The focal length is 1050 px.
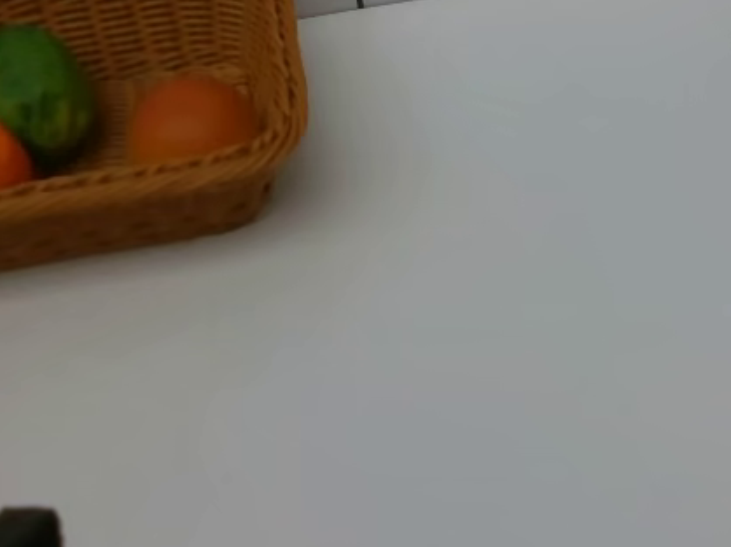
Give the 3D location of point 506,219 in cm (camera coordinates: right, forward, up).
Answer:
(7.1, 53.2, 2.8)

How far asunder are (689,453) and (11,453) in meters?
0.29

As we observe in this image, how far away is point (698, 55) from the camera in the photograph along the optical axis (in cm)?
60.8

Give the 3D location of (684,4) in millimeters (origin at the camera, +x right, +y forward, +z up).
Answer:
(197, 647, 166)

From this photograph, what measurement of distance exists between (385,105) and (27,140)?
196 mm

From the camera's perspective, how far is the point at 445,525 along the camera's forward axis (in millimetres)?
414

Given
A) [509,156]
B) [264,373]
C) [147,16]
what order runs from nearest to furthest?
[264,373]
[509,156]
[147,16]

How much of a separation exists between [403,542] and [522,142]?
250 mm

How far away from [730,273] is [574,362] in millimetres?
91

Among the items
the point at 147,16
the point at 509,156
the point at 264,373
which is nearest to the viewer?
the point at 264,373

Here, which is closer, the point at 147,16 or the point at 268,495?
the point at 268,495

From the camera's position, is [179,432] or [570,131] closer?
[179,432]

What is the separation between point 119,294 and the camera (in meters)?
0.53

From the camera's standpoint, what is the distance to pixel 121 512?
0.44 meters

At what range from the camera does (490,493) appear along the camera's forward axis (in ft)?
1.38

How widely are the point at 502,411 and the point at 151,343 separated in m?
0.17

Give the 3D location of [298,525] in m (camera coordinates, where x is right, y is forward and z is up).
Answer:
(-0.027, 0.423, -0.101)

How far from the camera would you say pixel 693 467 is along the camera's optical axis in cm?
41.6

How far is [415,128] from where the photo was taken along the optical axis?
59.3cm

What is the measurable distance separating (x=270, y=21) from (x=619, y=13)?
22.1cm

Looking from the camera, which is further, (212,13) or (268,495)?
(212,13)

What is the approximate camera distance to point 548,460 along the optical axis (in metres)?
0.43

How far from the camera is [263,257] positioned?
53.5 cm
